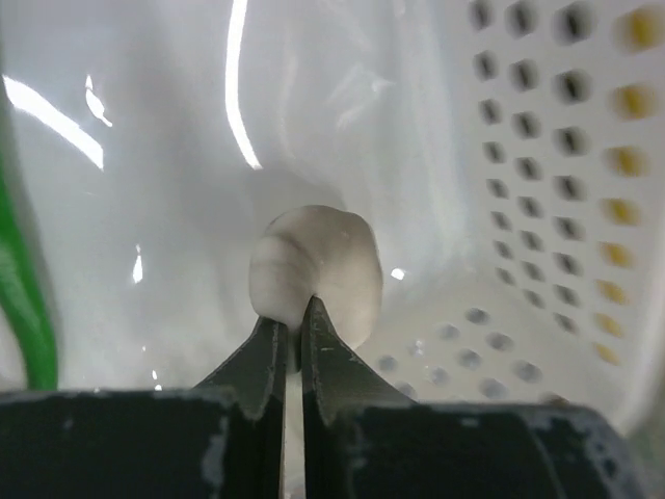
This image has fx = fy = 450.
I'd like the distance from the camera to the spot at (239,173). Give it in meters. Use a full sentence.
The spot at (239,173) lies at roughly 0.144 meters from the camera.
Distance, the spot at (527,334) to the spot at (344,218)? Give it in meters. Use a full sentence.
distance from the spot at (527,334) to the spot at (344,218) is roughly 0.086 meters
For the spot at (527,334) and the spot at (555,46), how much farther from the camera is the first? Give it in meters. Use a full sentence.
The spot at (527,334) is farther from the camera than the spot at (555,46) by 0.063 meters.
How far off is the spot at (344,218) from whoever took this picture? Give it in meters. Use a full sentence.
Along the camera's viewing axis, the spot at (344,218) is 0.147 meters out.
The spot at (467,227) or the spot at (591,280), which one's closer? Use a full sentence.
The spot at (591,280) and the spot at (467,227) differ in depth, and the closer of them is the spot at (591,280).
